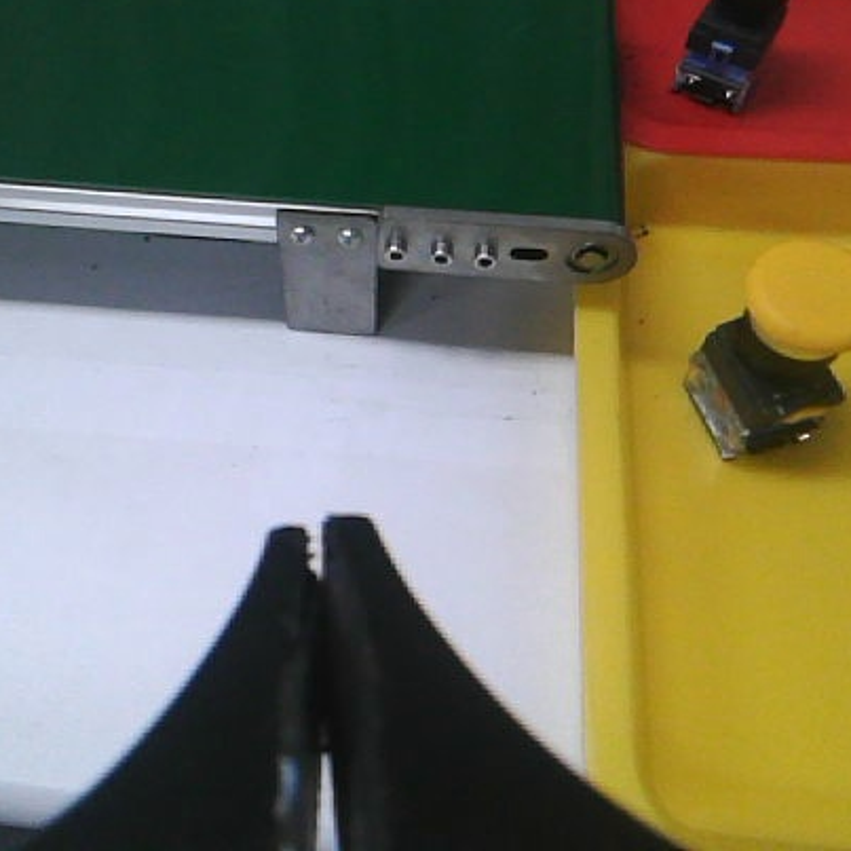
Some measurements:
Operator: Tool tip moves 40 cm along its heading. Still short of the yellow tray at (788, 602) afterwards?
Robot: no
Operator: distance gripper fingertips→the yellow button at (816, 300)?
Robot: Looks like 9.0 in.
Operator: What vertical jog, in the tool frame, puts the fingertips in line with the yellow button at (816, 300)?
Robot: Shift 1.1 in down.
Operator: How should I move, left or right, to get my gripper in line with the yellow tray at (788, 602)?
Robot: Confirmed: right.
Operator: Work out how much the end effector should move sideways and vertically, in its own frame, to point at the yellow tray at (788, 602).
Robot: It's 5.7 in right and 4.9 in down.
